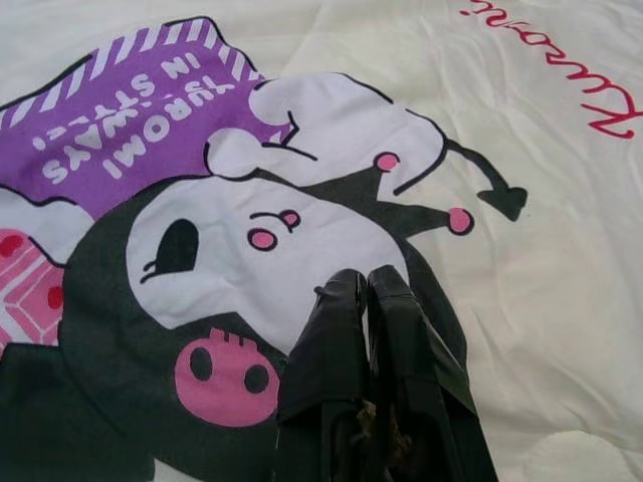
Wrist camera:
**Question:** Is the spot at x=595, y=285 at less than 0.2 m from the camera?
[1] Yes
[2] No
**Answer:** [1]

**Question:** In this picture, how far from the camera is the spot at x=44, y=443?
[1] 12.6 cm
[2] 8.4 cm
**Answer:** [1]

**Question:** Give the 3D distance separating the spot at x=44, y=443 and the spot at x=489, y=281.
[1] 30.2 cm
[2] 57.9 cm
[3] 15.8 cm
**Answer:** [3]

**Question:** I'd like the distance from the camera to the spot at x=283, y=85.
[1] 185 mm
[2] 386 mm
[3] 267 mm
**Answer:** [1]

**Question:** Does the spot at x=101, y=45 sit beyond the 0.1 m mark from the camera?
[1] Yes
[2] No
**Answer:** [1]

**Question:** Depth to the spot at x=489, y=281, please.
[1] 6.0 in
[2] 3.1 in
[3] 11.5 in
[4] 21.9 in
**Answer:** [1]

